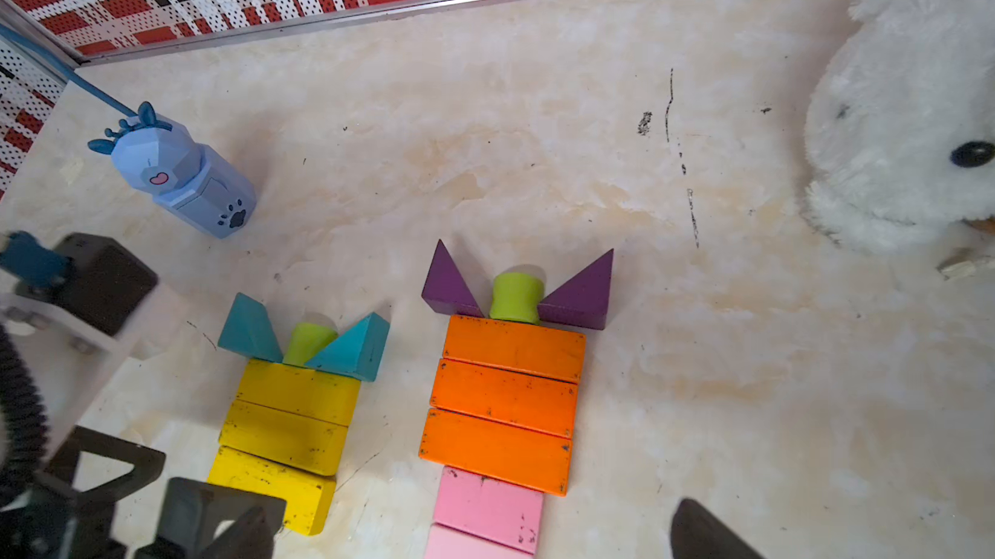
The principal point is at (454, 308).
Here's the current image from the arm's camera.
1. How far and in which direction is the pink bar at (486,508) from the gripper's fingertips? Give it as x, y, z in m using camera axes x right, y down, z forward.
(0.013, 0.057, 0.134)
